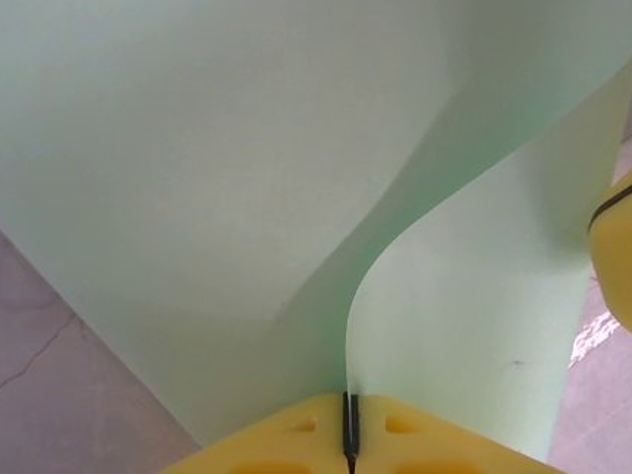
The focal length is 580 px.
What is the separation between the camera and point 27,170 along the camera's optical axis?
73 millimetres

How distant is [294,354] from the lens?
0.296ft

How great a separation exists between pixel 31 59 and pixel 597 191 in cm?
9.4

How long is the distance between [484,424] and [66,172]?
0.083 m

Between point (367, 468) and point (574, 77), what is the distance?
0.241ft

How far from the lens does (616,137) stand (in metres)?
0.103

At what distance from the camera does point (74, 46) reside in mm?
72

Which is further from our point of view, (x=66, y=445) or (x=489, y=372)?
(x=489, y=372)

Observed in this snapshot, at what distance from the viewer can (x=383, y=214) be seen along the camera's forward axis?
9.0 centimetres

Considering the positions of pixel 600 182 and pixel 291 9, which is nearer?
pixel 291 9

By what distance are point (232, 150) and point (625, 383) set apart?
0.315ft

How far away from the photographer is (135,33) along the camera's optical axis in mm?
73

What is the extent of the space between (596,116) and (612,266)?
0.042m

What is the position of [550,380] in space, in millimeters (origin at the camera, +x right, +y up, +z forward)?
(46, -28, 110)

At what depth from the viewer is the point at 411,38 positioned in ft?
0.281

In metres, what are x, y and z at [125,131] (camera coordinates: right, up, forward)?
(-0.025, 0.014, 0.076)

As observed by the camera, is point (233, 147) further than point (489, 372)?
No

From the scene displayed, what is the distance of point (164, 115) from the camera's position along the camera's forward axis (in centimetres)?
7.7

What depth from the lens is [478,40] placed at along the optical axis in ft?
0.294

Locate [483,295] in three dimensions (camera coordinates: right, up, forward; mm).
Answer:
(29, -10, 100)

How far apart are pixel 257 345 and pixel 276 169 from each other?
27mm
